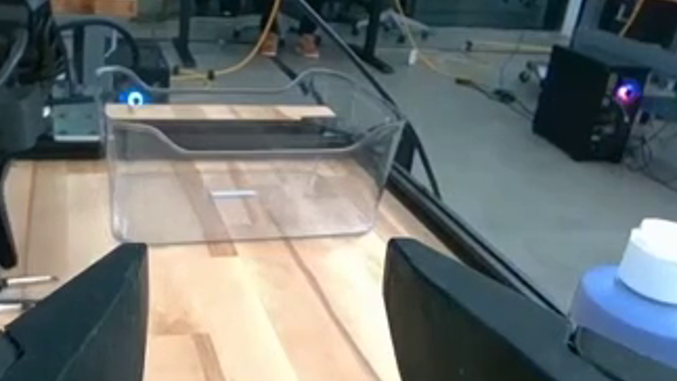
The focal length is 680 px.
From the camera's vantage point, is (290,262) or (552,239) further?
(552,239)

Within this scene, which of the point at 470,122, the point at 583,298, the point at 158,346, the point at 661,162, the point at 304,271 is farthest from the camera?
the point at 470,122

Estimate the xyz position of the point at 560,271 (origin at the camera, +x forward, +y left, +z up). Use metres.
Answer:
(2.461, -0.724, -0.267)

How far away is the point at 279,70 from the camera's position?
12.559 ft

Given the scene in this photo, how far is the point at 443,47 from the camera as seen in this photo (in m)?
4.936

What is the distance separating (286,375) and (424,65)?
4.662 meters

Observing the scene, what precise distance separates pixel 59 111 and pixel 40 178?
0.126 meters

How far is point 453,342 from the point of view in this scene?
0.286ft

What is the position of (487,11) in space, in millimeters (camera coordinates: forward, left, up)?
(4949, -1006, 1251)

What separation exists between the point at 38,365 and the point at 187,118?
0.696 meters

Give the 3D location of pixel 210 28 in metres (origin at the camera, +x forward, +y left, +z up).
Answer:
(4.590, 0.885, 1.118)

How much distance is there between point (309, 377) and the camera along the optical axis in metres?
0.423

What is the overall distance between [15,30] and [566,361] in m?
0.413

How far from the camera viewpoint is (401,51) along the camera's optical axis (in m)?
4.928

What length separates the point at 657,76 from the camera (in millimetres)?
3430

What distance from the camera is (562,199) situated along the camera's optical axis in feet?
10.027

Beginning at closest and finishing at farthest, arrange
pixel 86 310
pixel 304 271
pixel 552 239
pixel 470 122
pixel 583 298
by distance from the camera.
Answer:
pixel 86 310
pixel 583 298
pixel 304 271
pixel 552 239
pixel 470 122

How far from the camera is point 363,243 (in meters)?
0.597

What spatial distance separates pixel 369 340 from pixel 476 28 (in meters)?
4.771

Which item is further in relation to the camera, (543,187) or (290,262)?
(543,187)

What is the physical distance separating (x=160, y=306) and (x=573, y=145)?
332.0 cm

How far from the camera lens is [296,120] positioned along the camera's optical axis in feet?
2.661

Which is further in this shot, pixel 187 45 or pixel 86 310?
pixel 187 45
